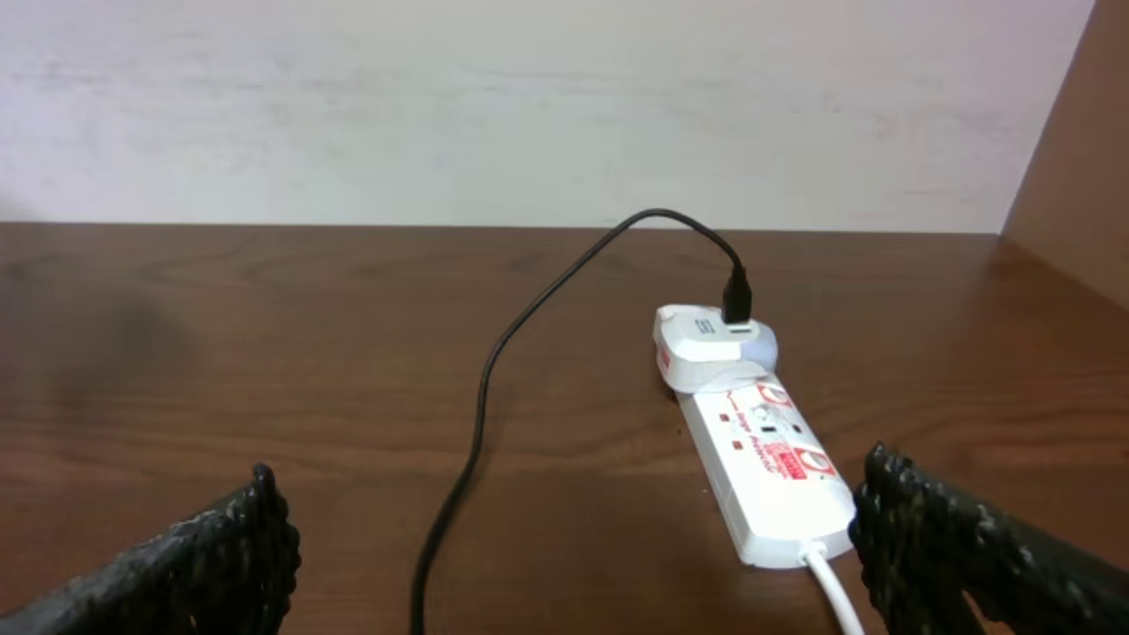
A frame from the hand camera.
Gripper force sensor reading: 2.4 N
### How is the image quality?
Fairly well lit but slightly soft.

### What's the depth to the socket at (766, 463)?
29.6 cm

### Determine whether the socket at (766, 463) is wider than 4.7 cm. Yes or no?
yes

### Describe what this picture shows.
A white power strip with a charger plugged into it and a black cable attached lies on a brown wooden surface, with two dark gripper fingers at the bottom edges.

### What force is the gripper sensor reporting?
The gripper force sensor reports 2.4 N.

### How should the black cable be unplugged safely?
Grip it by its connector and pull straight out while holding the charger steady, rather than tugging on the cord.

